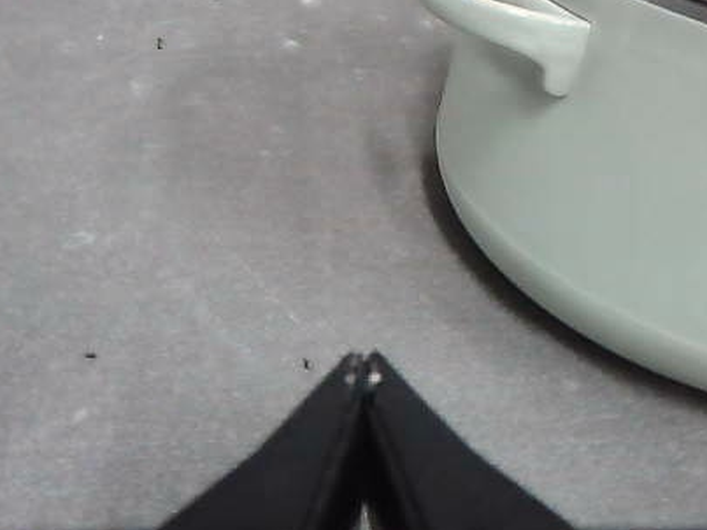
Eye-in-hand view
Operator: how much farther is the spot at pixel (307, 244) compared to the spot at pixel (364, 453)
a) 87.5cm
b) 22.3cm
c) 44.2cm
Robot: b) 22.3cm
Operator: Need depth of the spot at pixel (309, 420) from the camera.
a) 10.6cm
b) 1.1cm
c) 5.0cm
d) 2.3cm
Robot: a) 10.6cm
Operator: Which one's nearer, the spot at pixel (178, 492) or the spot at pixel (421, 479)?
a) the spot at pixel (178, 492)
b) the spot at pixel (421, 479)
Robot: b) the spot at pixel (421, 479)
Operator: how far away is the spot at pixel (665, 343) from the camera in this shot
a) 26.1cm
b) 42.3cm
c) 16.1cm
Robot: a) 26.1cm
